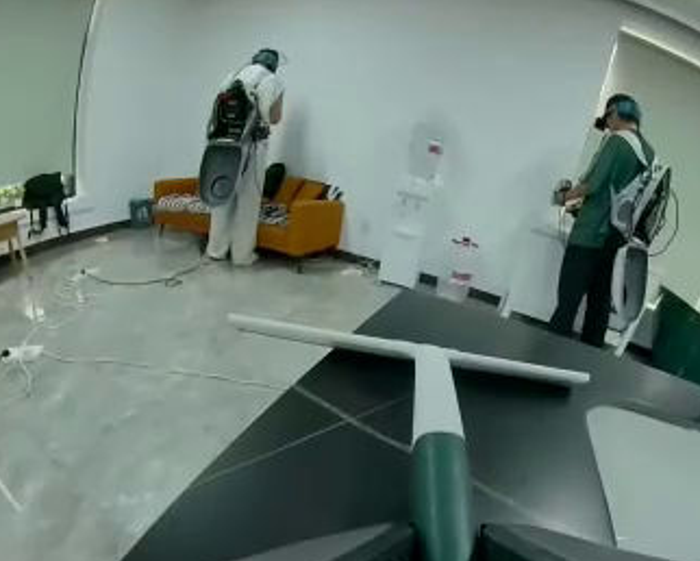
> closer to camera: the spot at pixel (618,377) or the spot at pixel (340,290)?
the spot at pixel (618,377)
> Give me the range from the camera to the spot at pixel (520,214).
~2.53 meters
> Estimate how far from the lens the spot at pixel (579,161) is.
~2.24 meters
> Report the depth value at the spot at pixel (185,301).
~2.19 meters
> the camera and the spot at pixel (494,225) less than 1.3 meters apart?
no
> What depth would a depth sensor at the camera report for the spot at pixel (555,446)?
~0.16 meters
